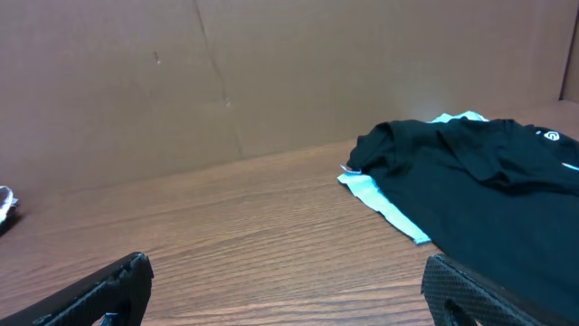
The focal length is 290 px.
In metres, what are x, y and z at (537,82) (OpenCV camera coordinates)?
(0.504, -0.158, 0.583)

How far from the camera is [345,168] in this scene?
20.42 inches

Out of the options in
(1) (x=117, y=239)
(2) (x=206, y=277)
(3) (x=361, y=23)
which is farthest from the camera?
(3) (x=361, y=23)

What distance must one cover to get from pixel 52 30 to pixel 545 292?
0.766 m

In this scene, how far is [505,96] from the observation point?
1.950 feet

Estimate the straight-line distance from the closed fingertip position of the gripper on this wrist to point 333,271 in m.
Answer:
0.248

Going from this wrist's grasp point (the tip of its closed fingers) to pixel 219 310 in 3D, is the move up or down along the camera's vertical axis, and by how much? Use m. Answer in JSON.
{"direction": "down", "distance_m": 0.120}

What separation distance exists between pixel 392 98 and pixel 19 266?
0.704 metres

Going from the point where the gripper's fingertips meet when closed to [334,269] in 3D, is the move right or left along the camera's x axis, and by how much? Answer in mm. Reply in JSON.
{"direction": "right", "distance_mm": 53}

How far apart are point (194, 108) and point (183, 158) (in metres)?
0.117

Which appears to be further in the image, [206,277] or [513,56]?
[513,56]

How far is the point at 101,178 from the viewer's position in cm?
65.3

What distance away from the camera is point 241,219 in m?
0.447

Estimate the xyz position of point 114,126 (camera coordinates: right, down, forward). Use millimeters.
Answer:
(-353, -73, 597)

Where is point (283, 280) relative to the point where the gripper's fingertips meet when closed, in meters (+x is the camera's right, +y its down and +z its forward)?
(-0.003, 0.096, 0.229)

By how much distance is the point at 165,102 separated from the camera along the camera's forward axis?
22.79 inches

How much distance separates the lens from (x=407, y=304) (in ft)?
0.881

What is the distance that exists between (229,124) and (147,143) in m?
0.179

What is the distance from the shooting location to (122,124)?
1.956 ft

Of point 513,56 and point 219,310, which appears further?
point 513,56

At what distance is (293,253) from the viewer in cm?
36.0

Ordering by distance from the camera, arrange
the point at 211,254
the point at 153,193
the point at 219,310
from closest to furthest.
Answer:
1. the point at 219,310
2. the point at 211,254
3. the point at 153,193

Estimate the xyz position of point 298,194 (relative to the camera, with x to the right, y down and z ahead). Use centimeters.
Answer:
(1.8, 5.3, 47.8)

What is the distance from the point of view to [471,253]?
0.968ft

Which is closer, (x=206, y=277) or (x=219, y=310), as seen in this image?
(x=219, y=310)

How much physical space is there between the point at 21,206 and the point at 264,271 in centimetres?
66.3

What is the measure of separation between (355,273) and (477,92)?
0.492 meters
